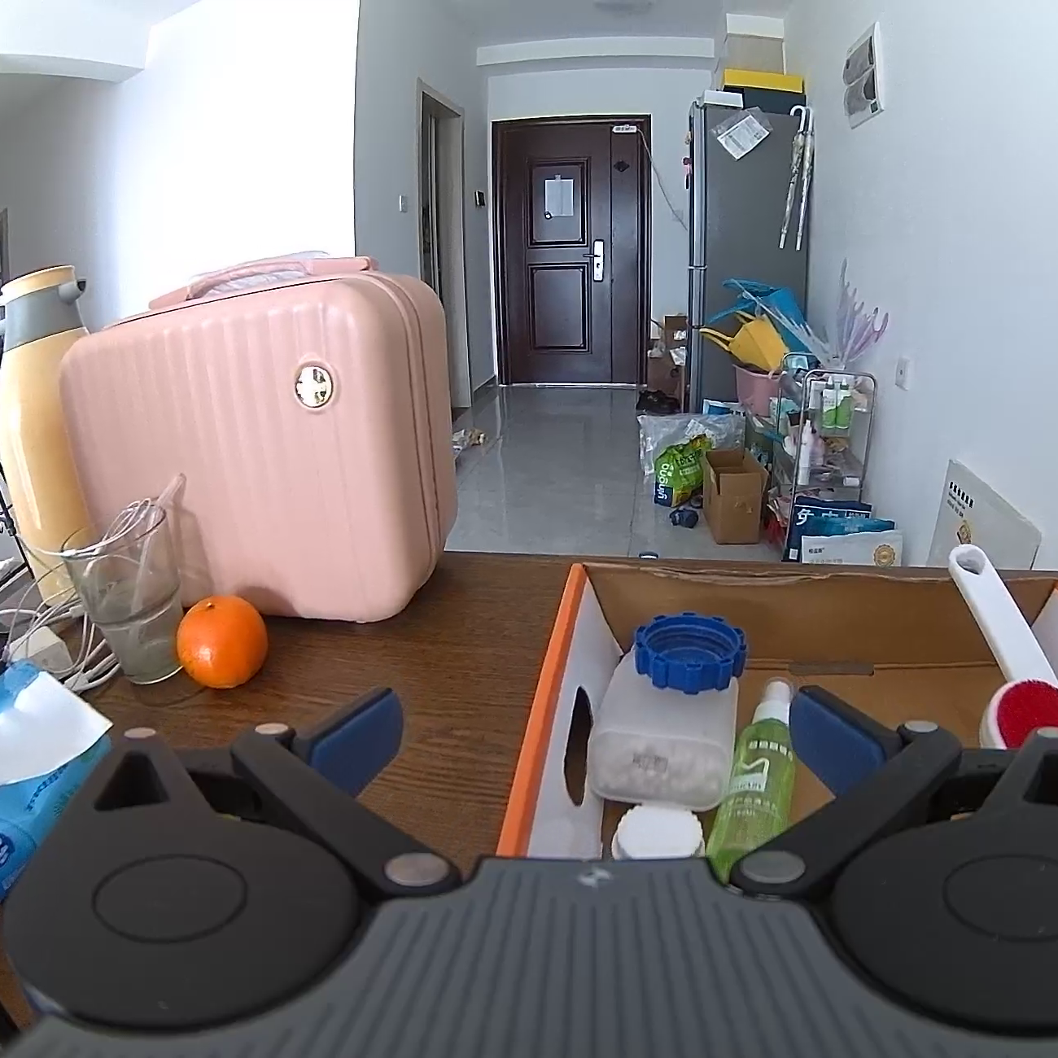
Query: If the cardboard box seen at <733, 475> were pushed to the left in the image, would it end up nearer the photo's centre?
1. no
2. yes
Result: 2.
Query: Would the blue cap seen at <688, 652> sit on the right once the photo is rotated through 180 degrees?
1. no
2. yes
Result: 1.
